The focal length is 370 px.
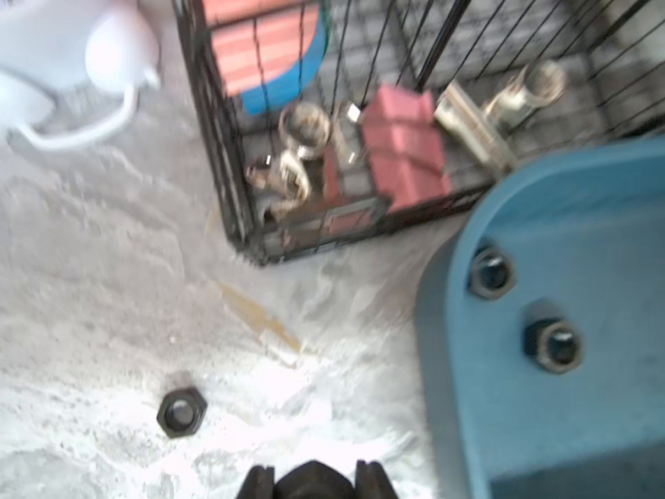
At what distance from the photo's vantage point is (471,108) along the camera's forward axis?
0.17 meters

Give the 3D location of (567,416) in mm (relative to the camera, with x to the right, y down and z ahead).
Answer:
(105, 71, 169)

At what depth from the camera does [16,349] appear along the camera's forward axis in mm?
152

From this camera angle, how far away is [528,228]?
17.9 centimetres

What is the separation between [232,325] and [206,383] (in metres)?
0.03

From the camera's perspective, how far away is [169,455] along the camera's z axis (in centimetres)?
15.4

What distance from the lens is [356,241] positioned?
0.17m

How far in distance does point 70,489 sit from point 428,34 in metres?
0.25

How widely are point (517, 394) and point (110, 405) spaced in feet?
0.59

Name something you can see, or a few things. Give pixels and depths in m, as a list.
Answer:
- desktop (25, 272): 0.157 m

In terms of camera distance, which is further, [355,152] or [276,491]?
[355,152]

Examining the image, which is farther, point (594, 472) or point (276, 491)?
point (594, 472)

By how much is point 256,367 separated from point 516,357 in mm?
118

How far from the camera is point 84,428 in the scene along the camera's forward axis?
0.496ft

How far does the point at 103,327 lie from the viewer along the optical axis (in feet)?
0.52

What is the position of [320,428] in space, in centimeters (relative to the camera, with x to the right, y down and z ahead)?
(-0.6, 7.5, 16.2)

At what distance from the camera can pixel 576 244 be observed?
18.2cm
